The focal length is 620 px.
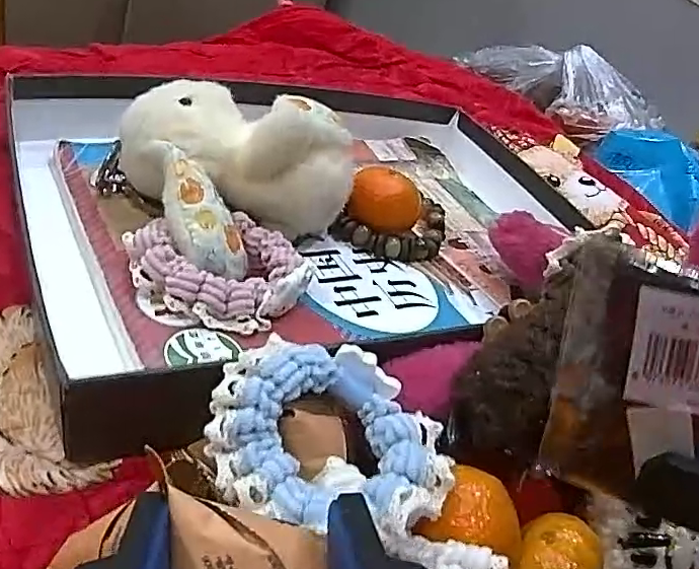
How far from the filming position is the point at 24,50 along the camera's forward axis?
15.05 inches

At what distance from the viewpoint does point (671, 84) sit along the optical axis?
814 mm

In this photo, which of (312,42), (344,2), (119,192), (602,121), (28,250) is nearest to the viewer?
(28,250)

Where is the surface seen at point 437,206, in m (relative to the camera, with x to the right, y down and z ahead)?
(0.050, -0.044, 0.347)

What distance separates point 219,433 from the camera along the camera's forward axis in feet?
0.49

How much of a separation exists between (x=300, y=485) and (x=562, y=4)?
1.03m

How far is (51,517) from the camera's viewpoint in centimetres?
15.3

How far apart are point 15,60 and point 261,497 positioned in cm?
36.7

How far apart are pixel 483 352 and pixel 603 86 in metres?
0.60

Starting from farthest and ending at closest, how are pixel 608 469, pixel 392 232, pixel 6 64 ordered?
1. pixel 6 64
2. pixel 392 232
3. pixel 608 469

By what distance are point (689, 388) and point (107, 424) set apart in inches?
6.17

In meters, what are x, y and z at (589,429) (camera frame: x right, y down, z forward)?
(0.066, 0.037, 0.157)

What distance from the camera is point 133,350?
205mm

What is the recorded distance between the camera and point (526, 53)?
2.465 feet

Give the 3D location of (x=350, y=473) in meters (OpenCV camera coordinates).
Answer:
(0.001, 0.050, 0.160)

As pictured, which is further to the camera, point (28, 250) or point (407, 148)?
point (407, 148)

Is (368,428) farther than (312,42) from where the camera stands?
No

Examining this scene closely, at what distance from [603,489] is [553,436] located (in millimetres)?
23

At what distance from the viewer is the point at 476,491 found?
0.548 feet

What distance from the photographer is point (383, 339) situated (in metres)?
0.20

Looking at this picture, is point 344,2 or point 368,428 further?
point 344,2

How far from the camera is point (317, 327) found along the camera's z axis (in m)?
0.25

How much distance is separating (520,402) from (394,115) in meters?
0.29
